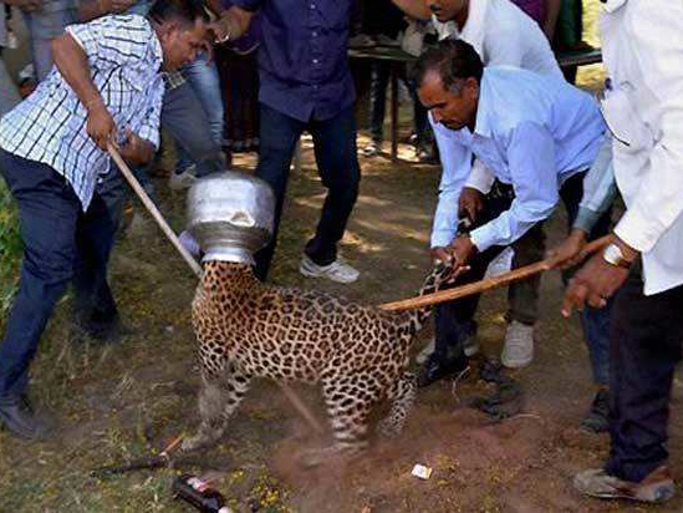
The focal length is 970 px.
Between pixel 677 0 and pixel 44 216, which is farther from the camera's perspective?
pixel 44 216

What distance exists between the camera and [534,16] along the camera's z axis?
619 centimetres

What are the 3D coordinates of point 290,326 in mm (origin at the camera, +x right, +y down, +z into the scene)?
(-207, 285, 3954)

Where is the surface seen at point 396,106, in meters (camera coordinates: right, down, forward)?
(0.45, -1.23, 7.97)

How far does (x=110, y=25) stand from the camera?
4141 millimetres

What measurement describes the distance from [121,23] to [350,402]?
188 cm

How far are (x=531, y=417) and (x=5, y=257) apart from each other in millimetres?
2708

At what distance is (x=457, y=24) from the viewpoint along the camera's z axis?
4650 mm

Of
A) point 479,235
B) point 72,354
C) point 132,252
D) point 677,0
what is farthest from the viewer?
point 132,252

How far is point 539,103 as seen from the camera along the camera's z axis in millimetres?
4141

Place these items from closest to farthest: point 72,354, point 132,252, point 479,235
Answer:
point 479,235
point 72,354
point 132,252

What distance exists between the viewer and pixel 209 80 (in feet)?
21.6

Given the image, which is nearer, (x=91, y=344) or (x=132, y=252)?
(x=91, y=344)

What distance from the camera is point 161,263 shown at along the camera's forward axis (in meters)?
6.12

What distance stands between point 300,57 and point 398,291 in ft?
5.20

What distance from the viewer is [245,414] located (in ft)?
15.3

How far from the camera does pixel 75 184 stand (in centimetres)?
425

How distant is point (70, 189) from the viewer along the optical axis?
4.32 metres

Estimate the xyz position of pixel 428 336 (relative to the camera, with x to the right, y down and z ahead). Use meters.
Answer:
(0.48, 0.44, 5.40)

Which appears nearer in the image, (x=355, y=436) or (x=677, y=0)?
(x=677, y=0)

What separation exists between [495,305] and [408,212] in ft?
5.17

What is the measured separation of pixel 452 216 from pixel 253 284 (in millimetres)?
1027

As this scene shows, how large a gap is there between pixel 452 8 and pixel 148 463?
2475mm
